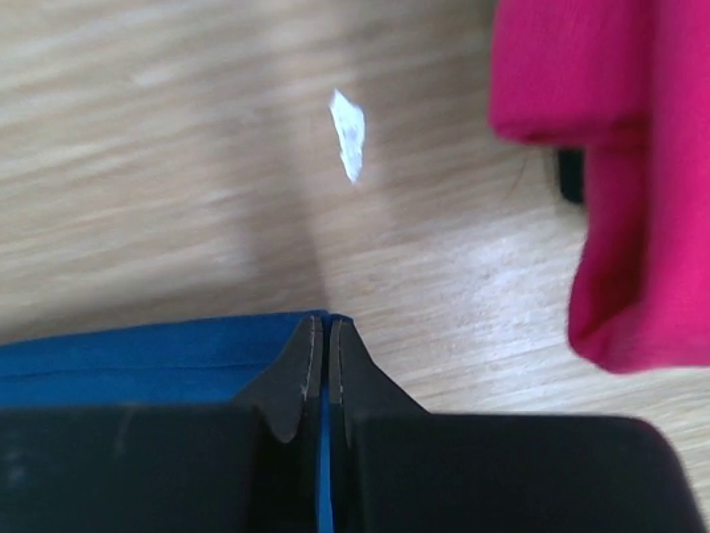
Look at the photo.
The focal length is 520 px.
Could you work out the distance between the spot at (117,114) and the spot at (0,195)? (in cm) 5.2
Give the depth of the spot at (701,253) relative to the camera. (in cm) 6.9
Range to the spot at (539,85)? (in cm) 8.5
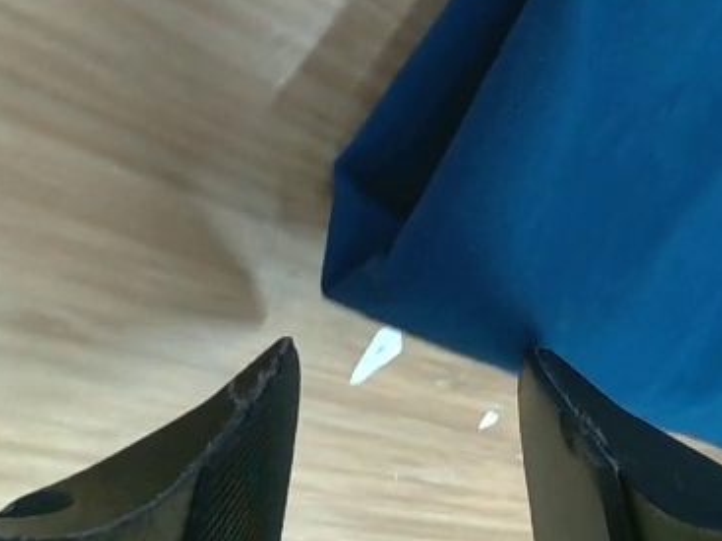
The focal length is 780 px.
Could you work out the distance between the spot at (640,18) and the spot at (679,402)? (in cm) 11.0
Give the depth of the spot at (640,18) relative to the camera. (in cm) 14.7
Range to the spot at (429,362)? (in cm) 18.7
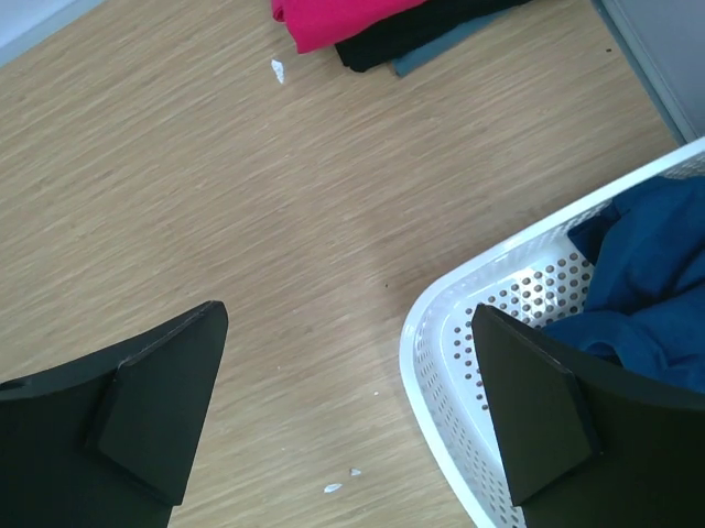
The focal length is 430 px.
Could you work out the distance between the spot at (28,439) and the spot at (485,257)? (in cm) 30.0
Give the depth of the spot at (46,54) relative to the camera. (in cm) 51.2
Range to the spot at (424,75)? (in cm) 43.1
